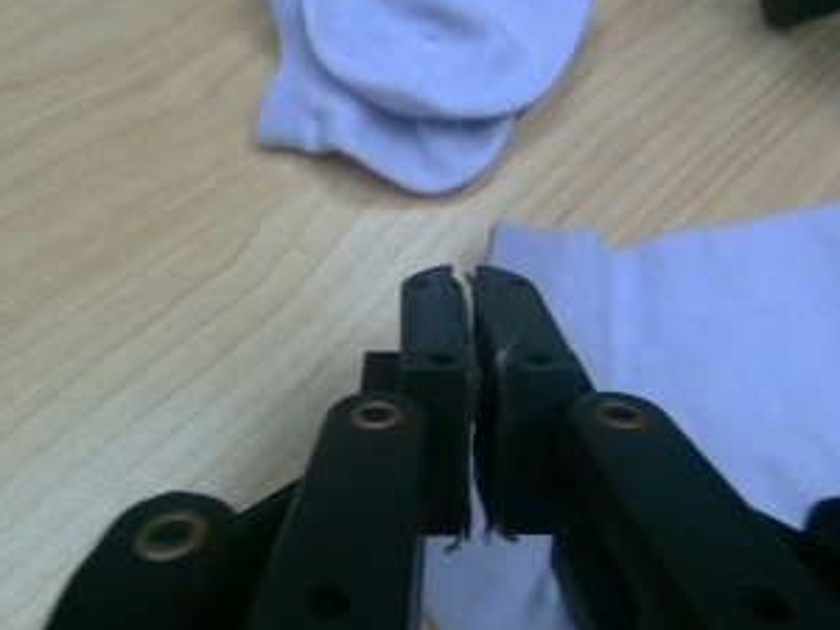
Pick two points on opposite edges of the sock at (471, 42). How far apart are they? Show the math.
Actual span: about 7.7 cm
Opposite edges: (312, 42), (575, 42)
Apparent span = 575 - 312 = 263 px
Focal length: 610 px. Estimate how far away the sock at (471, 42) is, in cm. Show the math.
Depth = focal length * actual span / apparent span = 610 * 7.7 / 263 = 17.9 cm
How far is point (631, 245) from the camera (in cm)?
16.2
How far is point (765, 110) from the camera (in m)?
0.187
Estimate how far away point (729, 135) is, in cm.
18.1
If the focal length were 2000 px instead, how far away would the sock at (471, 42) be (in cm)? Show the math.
Depth = focal length * actual span / apparent span = 2000 * 7.7 / 263 = 58.6 cm
